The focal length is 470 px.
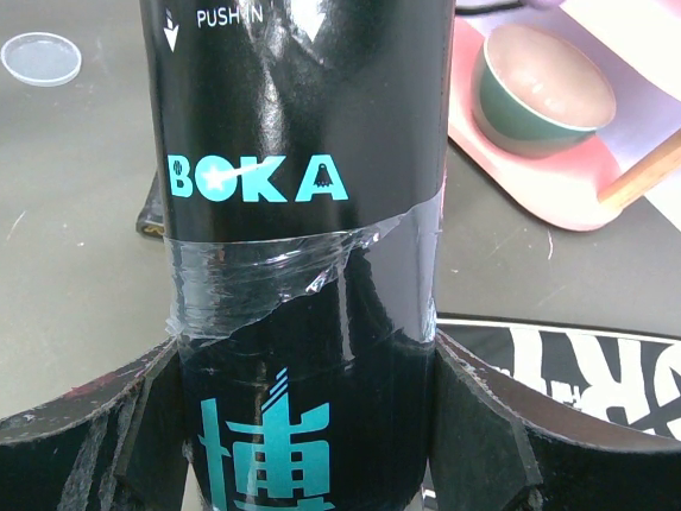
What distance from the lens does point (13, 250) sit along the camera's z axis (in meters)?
0.339

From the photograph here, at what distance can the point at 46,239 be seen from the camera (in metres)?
0.350

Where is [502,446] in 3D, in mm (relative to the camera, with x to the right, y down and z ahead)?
(27, 32, 78)

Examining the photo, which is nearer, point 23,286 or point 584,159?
point 23,286

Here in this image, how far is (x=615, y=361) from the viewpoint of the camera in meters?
0.425

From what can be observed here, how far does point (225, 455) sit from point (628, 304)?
524 mm

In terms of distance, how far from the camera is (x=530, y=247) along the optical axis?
502mm

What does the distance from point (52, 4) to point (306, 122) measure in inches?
21.46

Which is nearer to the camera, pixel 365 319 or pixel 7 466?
pixel 7 466

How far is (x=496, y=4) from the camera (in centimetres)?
26.9

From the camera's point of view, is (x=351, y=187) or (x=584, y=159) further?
(x=584, y=159)

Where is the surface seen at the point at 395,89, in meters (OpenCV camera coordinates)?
(0.009, -0.029, 0.082)

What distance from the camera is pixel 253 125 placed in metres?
0.078

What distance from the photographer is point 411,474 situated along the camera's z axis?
0.367 feet

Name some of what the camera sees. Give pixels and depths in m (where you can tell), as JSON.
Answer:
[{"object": "black tube", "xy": [301, 161], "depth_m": 0.079}, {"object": "clear round lid", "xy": [41, 60]}]

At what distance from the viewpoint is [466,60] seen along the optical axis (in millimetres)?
582

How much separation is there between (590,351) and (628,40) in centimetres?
25.8
